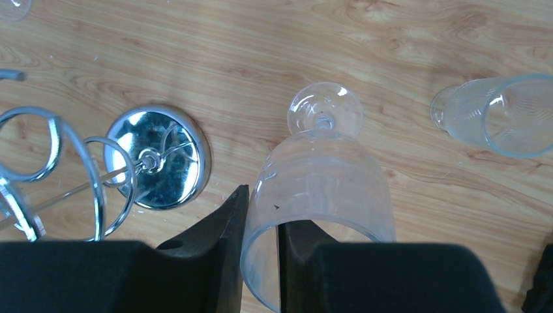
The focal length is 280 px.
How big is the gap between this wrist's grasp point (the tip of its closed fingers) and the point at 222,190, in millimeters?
249

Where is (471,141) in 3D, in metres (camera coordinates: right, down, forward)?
(0.187, -0.013, 0.263)

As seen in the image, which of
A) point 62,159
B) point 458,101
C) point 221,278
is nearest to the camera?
point 221,278

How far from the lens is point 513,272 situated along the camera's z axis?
14.40 inches

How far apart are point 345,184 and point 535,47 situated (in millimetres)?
351

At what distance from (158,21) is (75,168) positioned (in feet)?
0.801

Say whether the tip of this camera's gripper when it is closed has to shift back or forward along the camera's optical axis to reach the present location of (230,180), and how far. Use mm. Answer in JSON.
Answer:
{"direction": "forward", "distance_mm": 234}

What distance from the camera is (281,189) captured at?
114mm

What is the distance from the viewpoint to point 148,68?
0.363m

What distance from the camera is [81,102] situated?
0.384 m

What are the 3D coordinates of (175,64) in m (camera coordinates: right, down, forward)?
(-0.126, -0.116, 0.358)

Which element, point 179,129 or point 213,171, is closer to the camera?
point 179,129

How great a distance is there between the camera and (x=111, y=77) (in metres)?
0.372

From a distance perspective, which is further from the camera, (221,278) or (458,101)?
(458,101)

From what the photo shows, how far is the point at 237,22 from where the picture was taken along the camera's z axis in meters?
0.339

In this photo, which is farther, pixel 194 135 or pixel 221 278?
pixel 194 135

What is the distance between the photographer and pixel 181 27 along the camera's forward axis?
0.347 m

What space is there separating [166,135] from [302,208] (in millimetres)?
299

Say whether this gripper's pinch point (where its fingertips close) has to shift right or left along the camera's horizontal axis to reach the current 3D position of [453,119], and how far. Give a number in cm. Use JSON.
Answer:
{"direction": "right", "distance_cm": 18.4}

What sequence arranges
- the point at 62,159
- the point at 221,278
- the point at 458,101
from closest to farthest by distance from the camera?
the point at 221,278
the point at 458,101
the point at 62,159

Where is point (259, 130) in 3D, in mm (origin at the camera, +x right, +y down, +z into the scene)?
(-18, -31, 364)

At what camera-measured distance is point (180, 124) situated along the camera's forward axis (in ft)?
1.165

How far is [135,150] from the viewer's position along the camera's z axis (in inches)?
14.44

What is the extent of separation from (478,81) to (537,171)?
171mm

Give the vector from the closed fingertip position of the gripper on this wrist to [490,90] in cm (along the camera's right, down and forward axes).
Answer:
(19.0, -7.4, 8.6)

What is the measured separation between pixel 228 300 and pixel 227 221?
0.024 m
